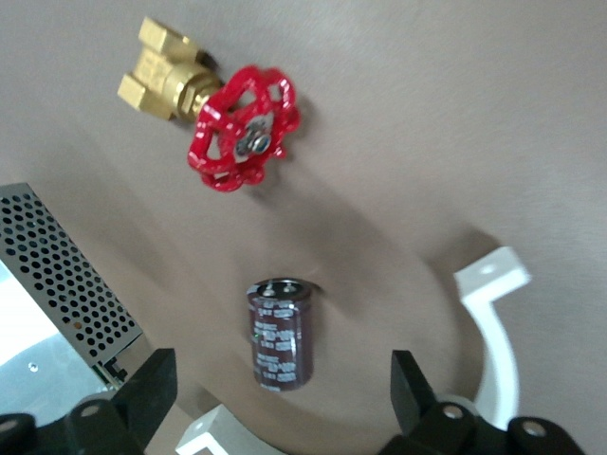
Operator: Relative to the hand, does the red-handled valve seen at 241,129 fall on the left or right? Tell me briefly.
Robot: Left!
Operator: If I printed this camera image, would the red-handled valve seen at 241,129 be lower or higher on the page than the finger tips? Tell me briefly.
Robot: In the camera image, the red-handled valve seen at 241,129 appears higher than the finger tips.
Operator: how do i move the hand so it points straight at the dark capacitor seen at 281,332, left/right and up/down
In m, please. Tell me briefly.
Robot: 0.00 m left and 0.02 m up should do it.
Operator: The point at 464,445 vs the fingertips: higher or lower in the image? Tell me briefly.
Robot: In the image, the point at 464,445 appears lower than the fingertips.
